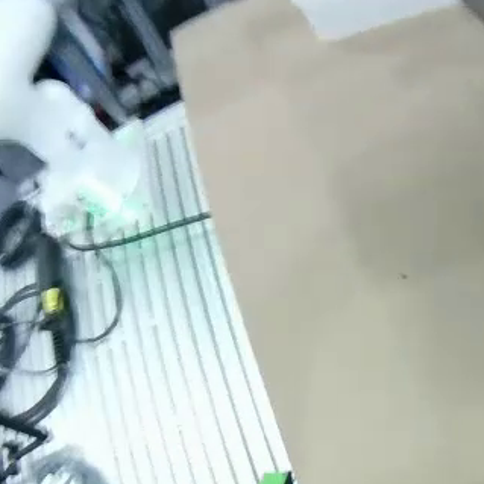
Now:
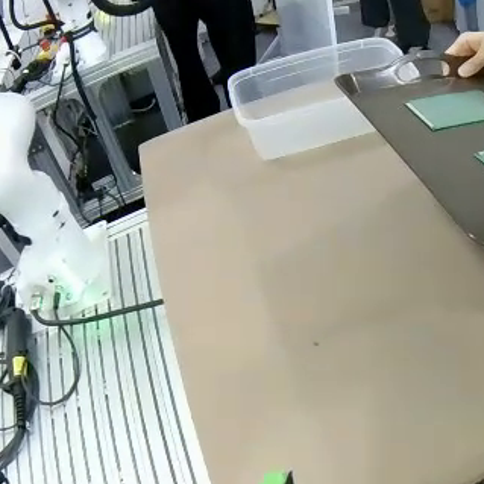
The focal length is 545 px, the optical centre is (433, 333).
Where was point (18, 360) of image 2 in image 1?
[53, 293]
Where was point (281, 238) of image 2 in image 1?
[352, 140]
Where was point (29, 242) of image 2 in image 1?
[48, 163]
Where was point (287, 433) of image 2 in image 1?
[373, 391]
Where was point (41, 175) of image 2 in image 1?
[53, 87]
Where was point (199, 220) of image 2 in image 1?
[250, 119]
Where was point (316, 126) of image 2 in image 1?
[388, 1]
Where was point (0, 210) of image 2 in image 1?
[11, 135]
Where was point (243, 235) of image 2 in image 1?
[305, 137]
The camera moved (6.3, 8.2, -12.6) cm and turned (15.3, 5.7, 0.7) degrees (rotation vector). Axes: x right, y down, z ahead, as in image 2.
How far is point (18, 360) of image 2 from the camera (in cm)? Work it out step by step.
In image 1: (53, 293)
Lens distortion: too large to triangulate
Depth by eye: about 77.8 cm
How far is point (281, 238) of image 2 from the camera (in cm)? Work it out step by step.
In image 1: (352, 140)
Lens distortion: too large to triangulate
Depth by eye: about 80.4 cm
